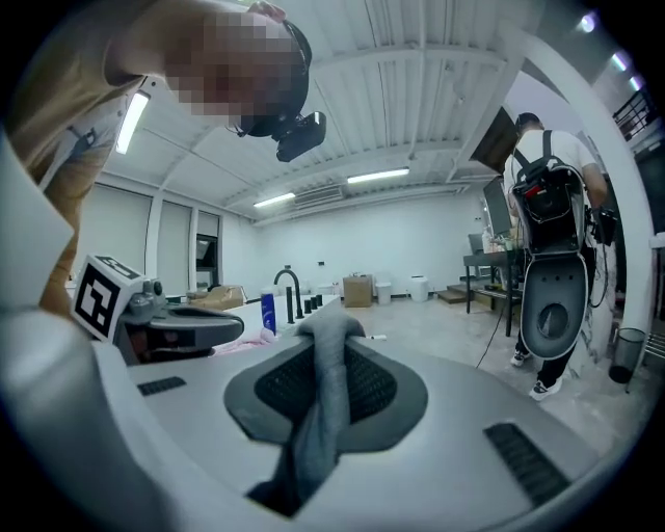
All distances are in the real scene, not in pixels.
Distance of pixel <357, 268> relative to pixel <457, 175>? 3.289 m
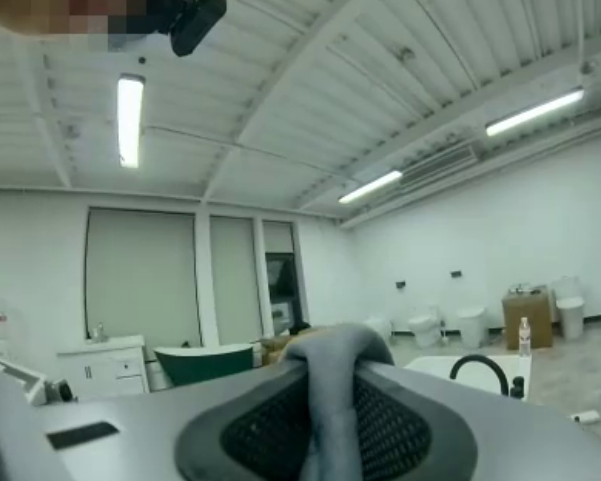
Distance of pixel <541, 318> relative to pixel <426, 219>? 2.445 m
